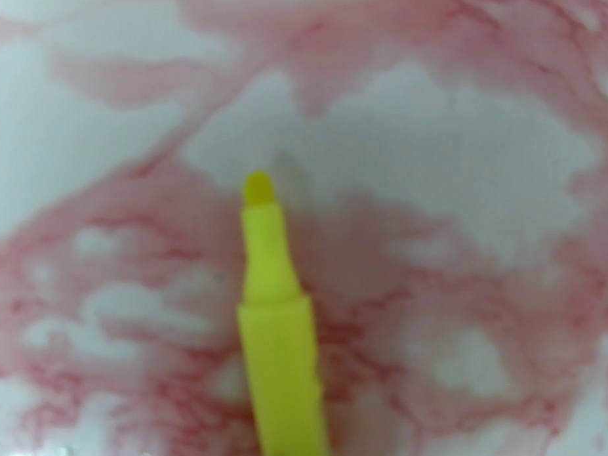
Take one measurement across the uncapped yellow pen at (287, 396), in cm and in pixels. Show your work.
True span ~ 1.5 cm
Edges: (252, 401), (323, 392)
Span in the image = sqrt((323 - 252)**2 + (401 - 392)**2) = 72 px
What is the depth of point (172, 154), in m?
0.089
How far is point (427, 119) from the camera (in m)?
0.096
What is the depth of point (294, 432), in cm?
8.4
